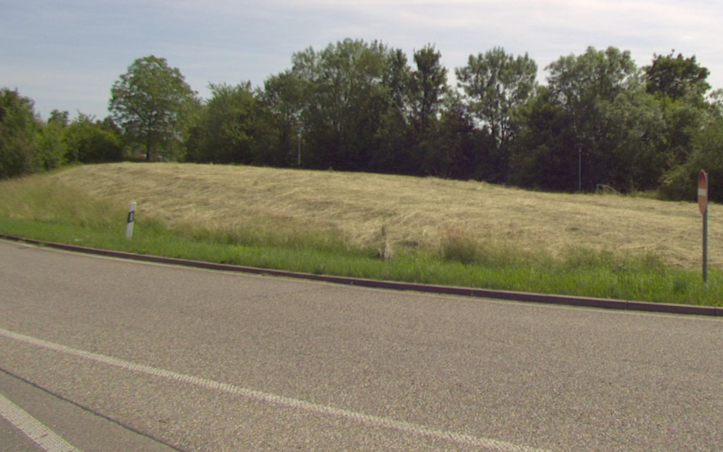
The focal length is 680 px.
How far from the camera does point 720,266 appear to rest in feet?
35.2

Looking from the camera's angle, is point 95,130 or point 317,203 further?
point 95,130

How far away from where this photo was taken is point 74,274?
1244 cm

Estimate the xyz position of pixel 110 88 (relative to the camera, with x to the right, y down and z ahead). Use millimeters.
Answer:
(-23824, -12995, 68460)

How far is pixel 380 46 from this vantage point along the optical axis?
58.9 metres

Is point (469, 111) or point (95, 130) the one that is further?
point (95, 130)

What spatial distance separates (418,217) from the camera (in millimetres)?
17489

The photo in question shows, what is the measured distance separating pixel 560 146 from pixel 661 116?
23.0 ft

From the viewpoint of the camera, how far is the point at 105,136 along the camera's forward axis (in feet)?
241

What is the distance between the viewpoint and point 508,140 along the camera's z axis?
4958 centimetres

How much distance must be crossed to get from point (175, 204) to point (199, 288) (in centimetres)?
1508

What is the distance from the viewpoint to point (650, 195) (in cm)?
3727

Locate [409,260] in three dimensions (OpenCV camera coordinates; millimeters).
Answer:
(858, 586, 12062)

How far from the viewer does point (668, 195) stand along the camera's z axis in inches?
1459

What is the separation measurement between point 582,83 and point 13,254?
3762 cm

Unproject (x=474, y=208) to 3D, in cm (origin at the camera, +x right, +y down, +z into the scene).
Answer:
(330, -49, 1955)

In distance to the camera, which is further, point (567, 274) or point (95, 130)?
point (95, 130)

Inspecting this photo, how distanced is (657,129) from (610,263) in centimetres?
3507

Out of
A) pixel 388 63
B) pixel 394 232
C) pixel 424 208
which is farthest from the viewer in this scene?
pixel 388 63

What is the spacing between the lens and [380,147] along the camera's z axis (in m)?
56.5

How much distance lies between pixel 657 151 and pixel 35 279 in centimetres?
4167

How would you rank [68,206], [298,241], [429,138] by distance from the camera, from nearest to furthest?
[298,241]
[68,206]
[429,138]

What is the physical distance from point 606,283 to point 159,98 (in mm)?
63585
